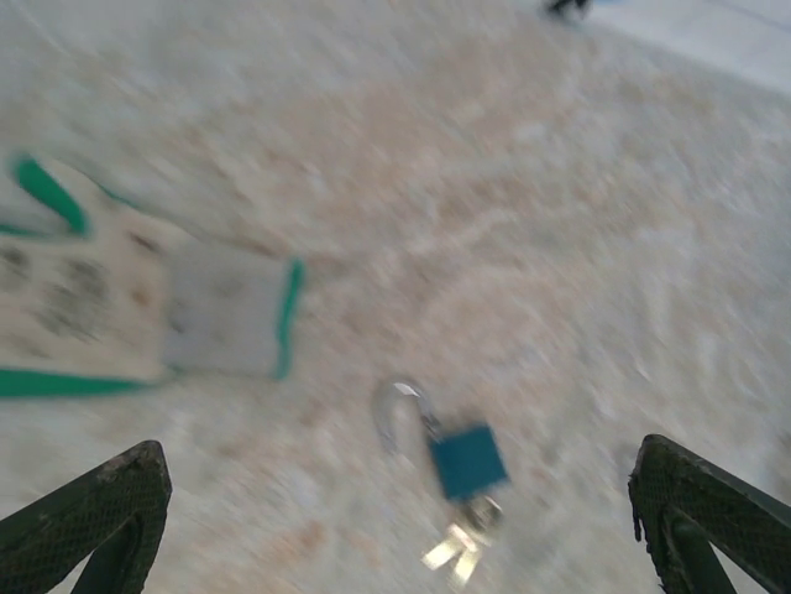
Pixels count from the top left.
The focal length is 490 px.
The distance from the camera to the blue padlock seen at column 467, row 460 is 266 mm.
Compared with the jaws, the blue padlock seen at column 467, row 460 is off to the right.
